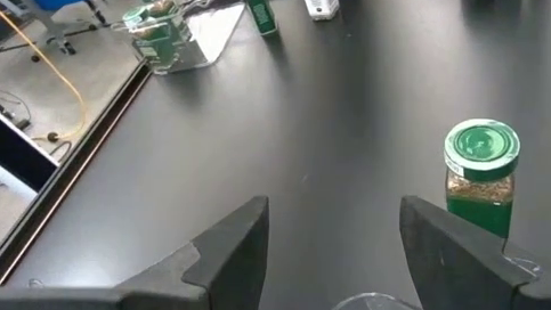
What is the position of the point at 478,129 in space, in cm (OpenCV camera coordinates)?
(13.4, -1.7, 23.3)

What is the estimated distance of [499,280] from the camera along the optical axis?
0.059 meters

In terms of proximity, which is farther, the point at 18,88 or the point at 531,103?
the point at 18,88

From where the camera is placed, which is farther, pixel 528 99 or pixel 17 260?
pixel 17 260

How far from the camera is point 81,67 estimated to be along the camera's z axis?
10.787 ft

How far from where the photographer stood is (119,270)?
419 mm

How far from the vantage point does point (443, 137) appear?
1.222 feet

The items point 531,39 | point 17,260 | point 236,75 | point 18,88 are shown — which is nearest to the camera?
point 531,39

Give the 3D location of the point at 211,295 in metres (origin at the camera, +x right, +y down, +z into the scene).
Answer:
(-0.010, 0.022, 0.059)

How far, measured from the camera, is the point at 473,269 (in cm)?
6.6

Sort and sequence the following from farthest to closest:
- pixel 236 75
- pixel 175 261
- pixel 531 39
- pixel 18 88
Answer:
pixel 18 88 → pixel 236 75 → pixel 531 39 → pixel 175 261

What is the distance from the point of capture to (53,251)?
1.578 ft

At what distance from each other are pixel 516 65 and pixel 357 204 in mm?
251

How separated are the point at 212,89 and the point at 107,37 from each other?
135.78 inches

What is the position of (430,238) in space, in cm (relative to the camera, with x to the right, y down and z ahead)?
(3.6, 1.9, 8.2)

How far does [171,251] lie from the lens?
0.409 m

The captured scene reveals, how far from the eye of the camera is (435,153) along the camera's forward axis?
1.193 feet

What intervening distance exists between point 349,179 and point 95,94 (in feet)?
9.460

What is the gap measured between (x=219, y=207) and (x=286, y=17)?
41.2cm

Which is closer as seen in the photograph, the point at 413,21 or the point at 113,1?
the point at 413,21

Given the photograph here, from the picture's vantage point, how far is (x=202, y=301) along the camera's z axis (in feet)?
0.182

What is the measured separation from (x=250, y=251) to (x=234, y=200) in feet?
1.142

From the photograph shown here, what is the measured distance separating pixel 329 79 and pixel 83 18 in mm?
3894
